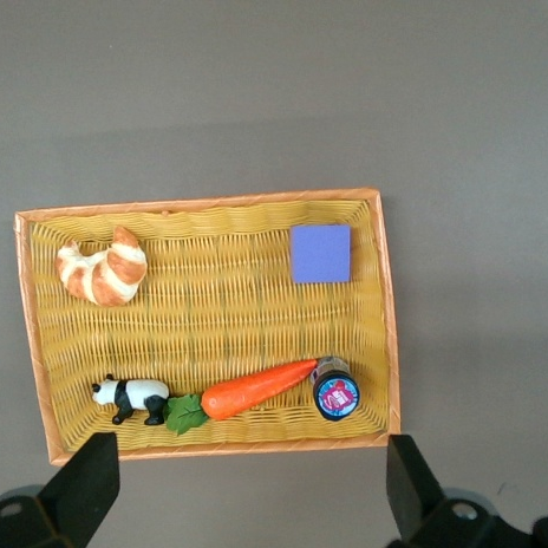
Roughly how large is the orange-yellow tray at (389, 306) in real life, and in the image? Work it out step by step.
Actual span ≈ 39.7 cm
Edges: (29, 339), (396, 315)
Span in pixels = √((396 − 29)² + (339 − 315)²) = 368 px
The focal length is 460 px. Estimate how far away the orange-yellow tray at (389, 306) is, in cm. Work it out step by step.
Distance = focal length × actual span / span in pixels = 460 × 39.7 / 368 = 49.6 cm
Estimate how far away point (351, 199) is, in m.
0.487
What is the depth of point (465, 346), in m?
0.564
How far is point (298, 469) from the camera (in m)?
0.574
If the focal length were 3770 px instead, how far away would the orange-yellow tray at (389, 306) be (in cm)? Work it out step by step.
Distance = focal length × actual span / span in pixels = 3770 × 39.7 / 368 = 406.7 cm
